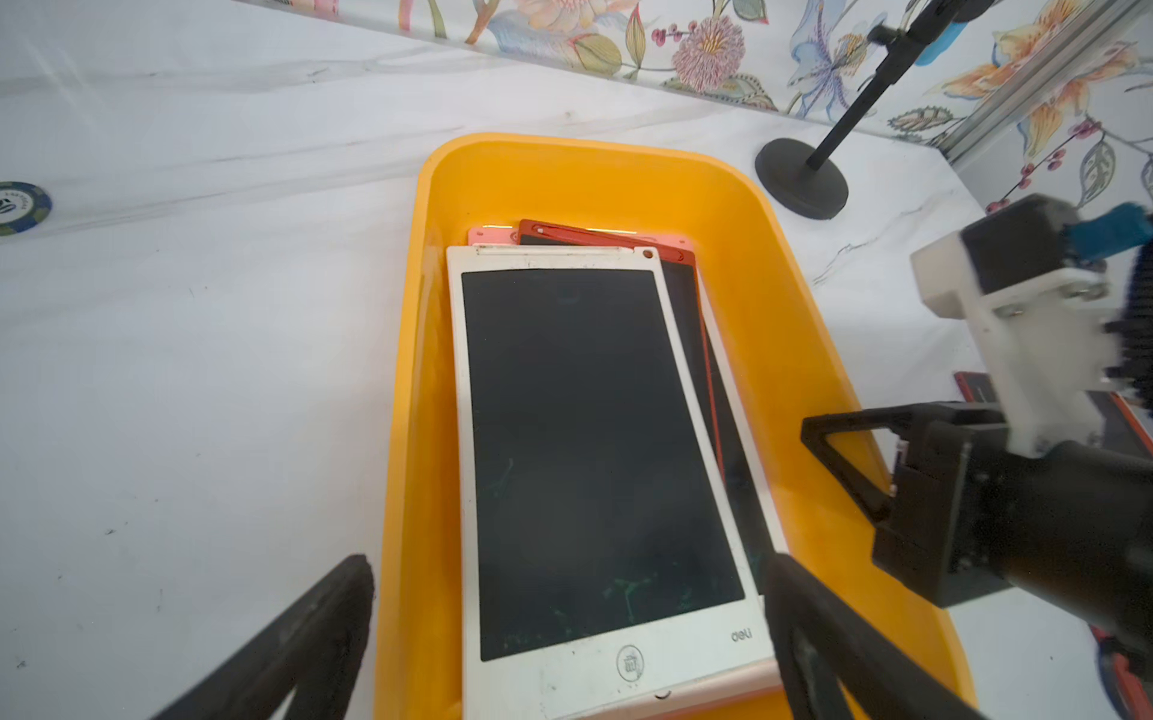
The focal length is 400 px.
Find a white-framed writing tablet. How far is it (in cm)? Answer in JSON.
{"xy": [593, 448], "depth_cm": 23.6}
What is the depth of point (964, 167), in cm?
65.0
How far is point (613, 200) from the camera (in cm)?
31.2
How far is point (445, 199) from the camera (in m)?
0.27
